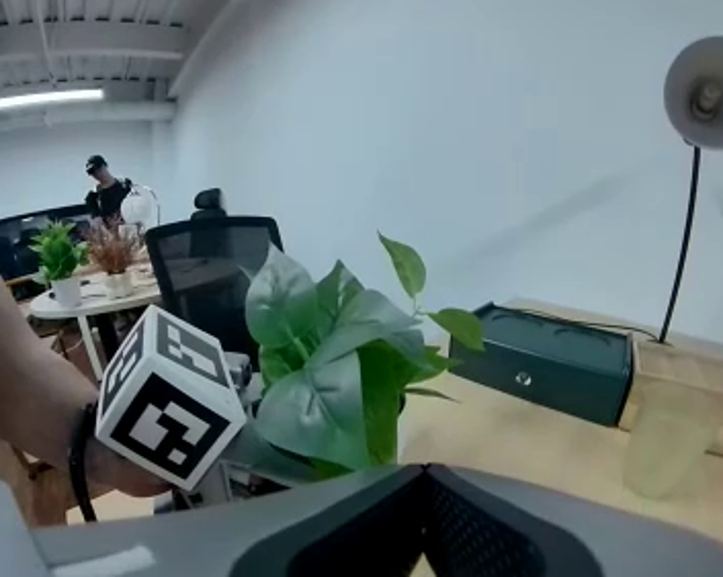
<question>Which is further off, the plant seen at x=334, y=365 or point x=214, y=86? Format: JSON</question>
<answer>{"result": "point x=214, y=86"}</answer>
